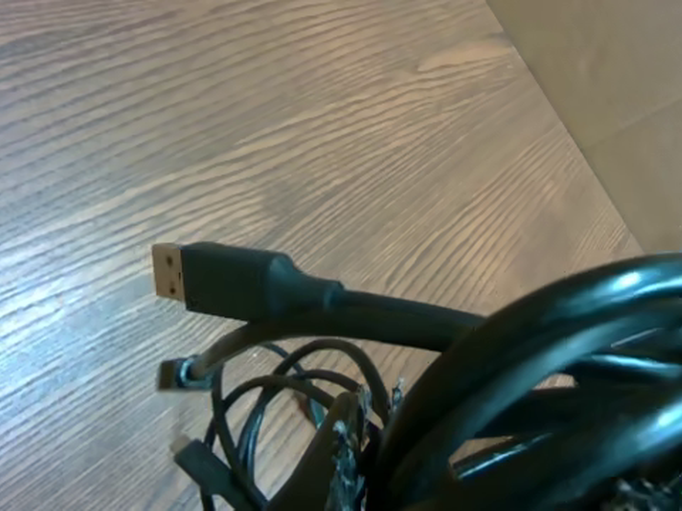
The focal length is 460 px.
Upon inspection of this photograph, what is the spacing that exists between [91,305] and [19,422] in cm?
7.0

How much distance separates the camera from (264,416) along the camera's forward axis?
323 millimetres

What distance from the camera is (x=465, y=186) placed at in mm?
518

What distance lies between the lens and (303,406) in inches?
13.40

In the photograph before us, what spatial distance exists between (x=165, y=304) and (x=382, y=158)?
0.251 metres

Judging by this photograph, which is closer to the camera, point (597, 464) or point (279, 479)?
point (597, 464)

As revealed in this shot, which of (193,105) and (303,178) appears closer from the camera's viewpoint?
(193,105)

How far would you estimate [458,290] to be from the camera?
46.0 centimetres

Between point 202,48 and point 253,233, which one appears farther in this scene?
point 202,48

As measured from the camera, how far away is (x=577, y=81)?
65.6 centimetres

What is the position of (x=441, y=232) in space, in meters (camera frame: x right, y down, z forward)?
(0.105, -0.024, 0.472)

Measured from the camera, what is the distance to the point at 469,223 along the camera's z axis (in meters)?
0.502

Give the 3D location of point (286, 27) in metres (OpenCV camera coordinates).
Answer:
(-0.051, -0.219, 0.449)

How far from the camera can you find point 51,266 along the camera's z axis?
0.948ft

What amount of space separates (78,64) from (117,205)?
4.16 inches

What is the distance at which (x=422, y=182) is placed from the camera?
1.579 ft

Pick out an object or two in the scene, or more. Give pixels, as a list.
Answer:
- gold-tipped plug (175,276)

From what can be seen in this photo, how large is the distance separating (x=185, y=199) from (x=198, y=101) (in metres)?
0.087
